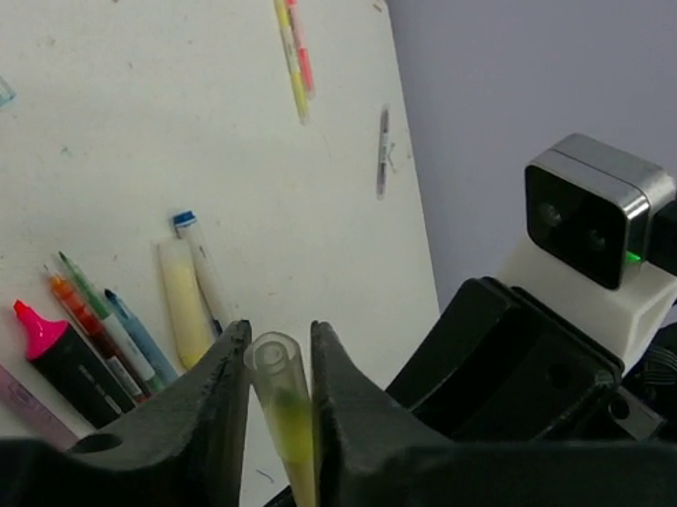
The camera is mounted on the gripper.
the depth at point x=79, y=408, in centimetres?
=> About 28.4 cm from the camera.
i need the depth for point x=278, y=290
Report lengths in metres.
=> 0.468 m or so.
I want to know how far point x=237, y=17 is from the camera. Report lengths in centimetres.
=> Estimated at 47.9 cm.
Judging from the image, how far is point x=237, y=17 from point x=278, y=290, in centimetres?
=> That's roughly 25.1 cm.
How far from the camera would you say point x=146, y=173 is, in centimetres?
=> Its depth is about 35.9 cm.
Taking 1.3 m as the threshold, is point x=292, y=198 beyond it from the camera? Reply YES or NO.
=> NO
